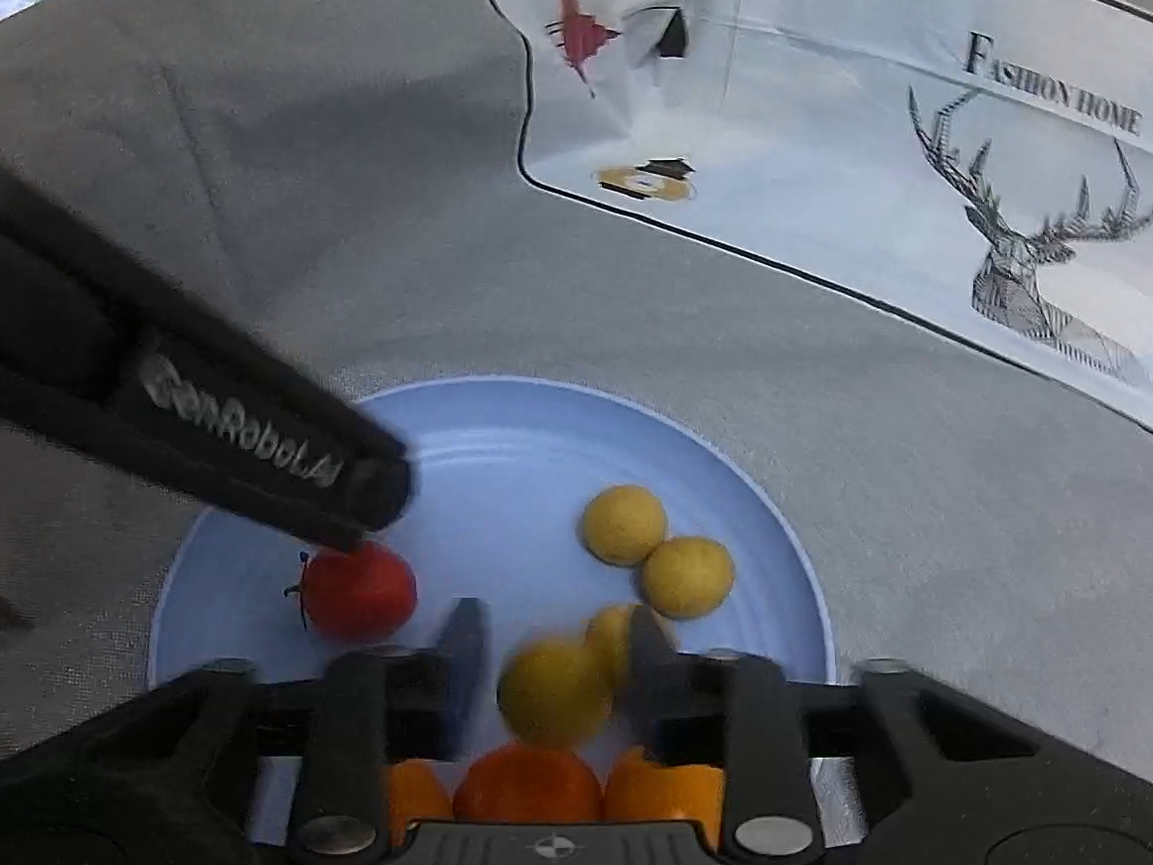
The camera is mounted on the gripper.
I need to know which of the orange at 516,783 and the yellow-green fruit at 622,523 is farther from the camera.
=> The yellow-green fruit
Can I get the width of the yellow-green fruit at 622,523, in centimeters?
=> 3 cm
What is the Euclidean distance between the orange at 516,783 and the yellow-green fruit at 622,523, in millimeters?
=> 93 mm
